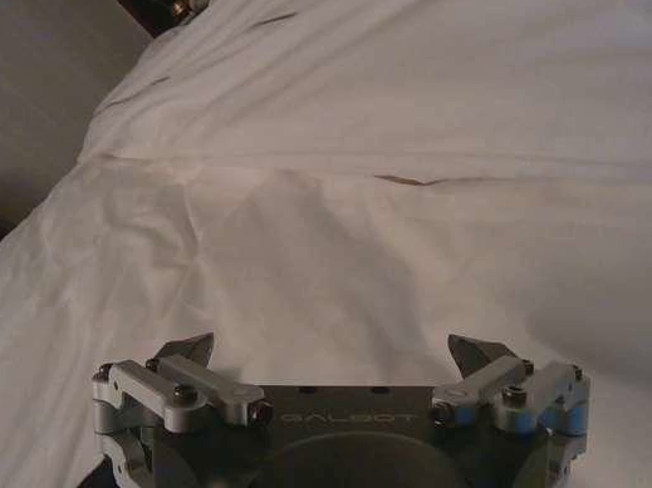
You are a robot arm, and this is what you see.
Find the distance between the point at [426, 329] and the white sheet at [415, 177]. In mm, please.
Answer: ~108mm
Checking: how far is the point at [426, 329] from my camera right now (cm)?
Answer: I'd say 28.3cm.
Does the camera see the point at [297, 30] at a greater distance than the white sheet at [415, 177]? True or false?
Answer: true
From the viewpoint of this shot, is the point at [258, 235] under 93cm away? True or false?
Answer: true
